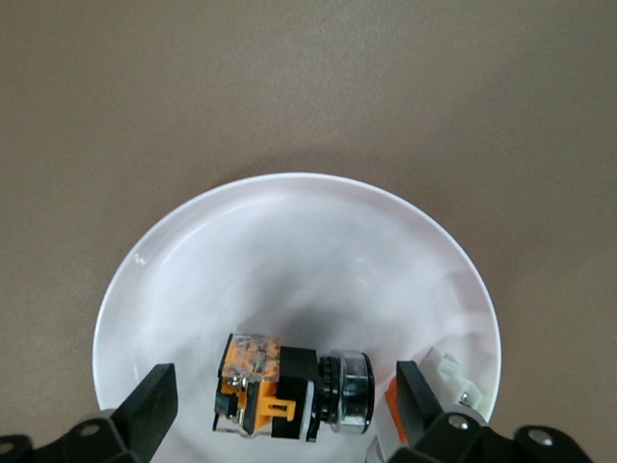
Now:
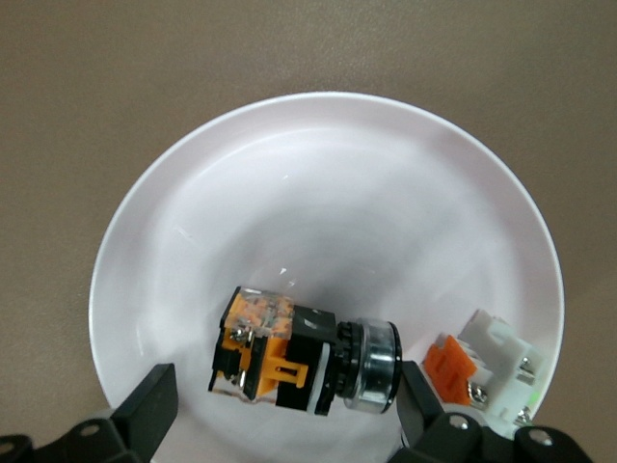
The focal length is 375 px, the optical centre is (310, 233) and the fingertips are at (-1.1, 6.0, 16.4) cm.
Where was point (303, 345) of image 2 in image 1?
[290, 384]
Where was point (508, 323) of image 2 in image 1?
[456, 360]
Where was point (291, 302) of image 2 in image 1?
[278, 343]
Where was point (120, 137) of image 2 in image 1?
[120, 200]
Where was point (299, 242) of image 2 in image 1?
[278, 290]
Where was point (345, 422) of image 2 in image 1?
[325, 446]
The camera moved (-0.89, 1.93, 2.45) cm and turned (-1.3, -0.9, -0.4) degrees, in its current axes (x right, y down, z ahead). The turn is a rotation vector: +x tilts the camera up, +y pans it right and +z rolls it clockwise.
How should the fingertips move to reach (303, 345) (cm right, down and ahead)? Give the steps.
Match in image 1: (290, 384)
Lens distortion: small
Corrected for the turn = (290, 384) rotated by (1.3, 0.9, 0.4) degrees = (295, 374)
Disparity in y = 374 - 345 = 29 px
Pixels from centre = 374 - 233 = 141 px
Depth = (focal length · move down - pixels from centre · move ahead) / disparity = (375 · 1.93 - 141 · 2.45) / 29 = (723.75 - 345.45) / 29 = 378.3 / 29 = 13.0 cm
Right of the camera = (x - centre x) · depth / focal length = (303 - 310) · 13.0 / 375 = -0.2 cm
Down from the camera = (y - centre y) · depth / focal length = (345 - 233) · 13.0 / 375 = 3.9 cm
From the fingertips = (right, down, depth) - fingertips = (-0.2, 3.9, 13.0) - (-1.1, 6.0, 16.4) = (0.9, -2.1, -3.4) cm
Between the fingers? no
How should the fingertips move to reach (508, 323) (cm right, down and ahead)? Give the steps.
Match in image 1: (456, 360)
Lens distortion: small
Corrected for the turn = (456, 360) rotated by (1.3, 0.9, 0.4) degrees = (461, 352)
Disparity in x = 461 - 508 = -47 px
Pixels from centre = 461 - 310 = 151 px
Depth = (focal length · move right - pixels from centre · move ahead) / disparity = (375 · (-0.89) - 151 · 2.45) / (-47) = (-333.75 - 369.95) / (-47) = -703.7 / (-47) = 15.0 cm
Right of the camera = (x - centre x) · depth / focal length = (508 - 310) · 15.0 / 375 = 7.9 cm
Down from the camera = (y - centre y) · depth / focal length = (323 - 233) · 15.0 / 375 = 3.6 cm
From the fingertips = (right, down, depth) - fingertips = (7.9, 3.6, 15.0) - (-1.1, 6.0, 16.4) = (9.0, -2.4, -1.4) cm
Between the fingers? no
